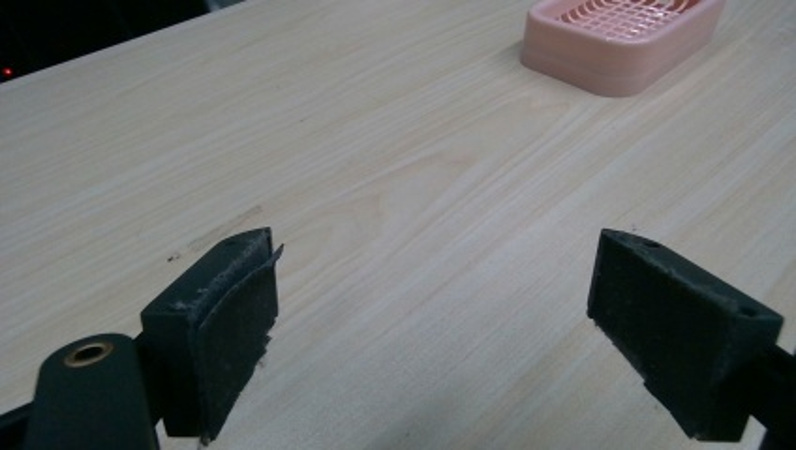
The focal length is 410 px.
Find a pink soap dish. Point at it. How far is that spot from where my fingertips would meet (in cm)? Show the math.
Where the fingertips would meet: pixel (432, 252), depth ≈ 11.4 cm
Pink soap dish: pixel (607, 44), depth ≈ 23.5 cm
Forward = object depth - fingertip depth = 23.5 - 11.4 = 12.1 cm
Right of the fingertips ≈ 11.2 cm
Down from the fingertips ≈ -11.3 cm
Total distance = √(forward² + right² + down²) = √(12.1² + 11.2² + (-11.3)²) = 20.0 cm
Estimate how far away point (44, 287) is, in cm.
19.7
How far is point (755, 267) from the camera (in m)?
0.17
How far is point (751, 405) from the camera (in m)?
0.07
